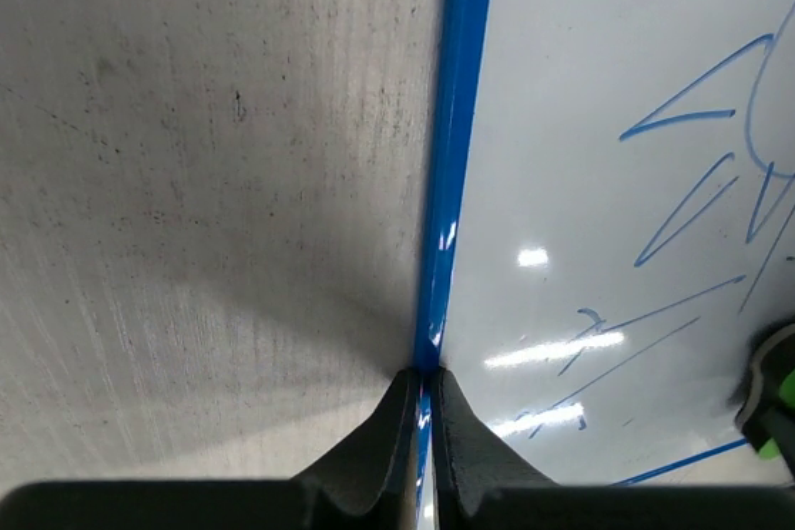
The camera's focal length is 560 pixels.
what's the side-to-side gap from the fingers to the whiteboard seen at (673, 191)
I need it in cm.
5.9 centimeters to the right
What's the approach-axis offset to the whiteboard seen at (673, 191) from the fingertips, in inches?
1.0 inches
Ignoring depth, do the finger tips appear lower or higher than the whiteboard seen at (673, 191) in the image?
lower
